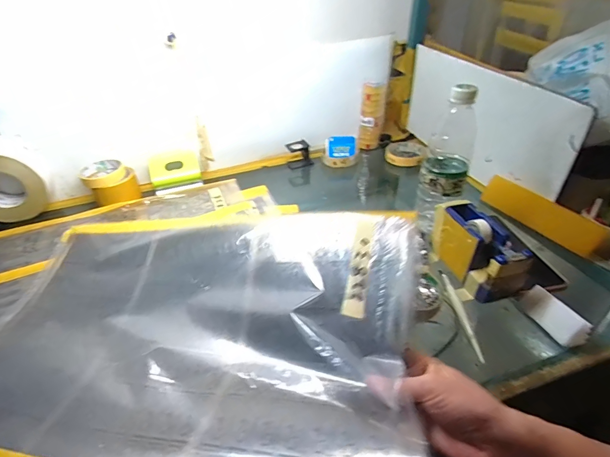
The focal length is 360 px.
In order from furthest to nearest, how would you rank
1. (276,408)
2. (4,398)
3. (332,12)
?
(332,12)
(4,398)
(276,408)

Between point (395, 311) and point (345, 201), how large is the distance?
0.682 m

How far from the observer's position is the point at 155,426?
31.7 cm

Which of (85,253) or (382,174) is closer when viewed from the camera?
(85,253)

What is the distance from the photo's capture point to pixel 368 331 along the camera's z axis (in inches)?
13.34

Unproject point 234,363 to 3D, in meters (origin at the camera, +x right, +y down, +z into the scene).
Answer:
(-0.077, 0.146, 0.380)

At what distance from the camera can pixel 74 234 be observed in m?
0.566

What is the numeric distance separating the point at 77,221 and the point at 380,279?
0.606 m

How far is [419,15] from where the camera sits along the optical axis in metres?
0.811

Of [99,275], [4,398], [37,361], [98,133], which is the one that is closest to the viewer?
[4,398]

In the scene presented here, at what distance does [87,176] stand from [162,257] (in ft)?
1.220

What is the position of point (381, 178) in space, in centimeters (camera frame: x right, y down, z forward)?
(21.9, -14.7, 106.6)

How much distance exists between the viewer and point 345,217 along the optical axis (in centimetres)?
42.9

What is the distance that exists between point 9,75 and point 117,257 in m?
0.563

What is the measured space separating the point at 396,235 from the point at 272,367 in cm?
19.1

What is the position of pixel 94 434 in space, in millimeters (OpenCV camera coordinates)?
(-194, 190, 314)

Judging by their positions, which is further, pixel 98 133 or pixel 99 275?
pixel 98 133

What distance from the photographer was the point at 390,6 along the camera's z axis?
86.5 centimetres

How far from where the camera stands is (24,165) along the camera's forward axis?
63.6 centimetres

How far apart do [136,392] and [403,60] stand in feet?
2.876

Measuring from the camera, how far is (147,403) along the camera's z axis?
33.6 centimetres

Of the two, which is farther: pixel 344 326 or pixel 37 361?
pixel 37 361

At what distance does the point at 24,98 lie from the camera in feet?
2.477
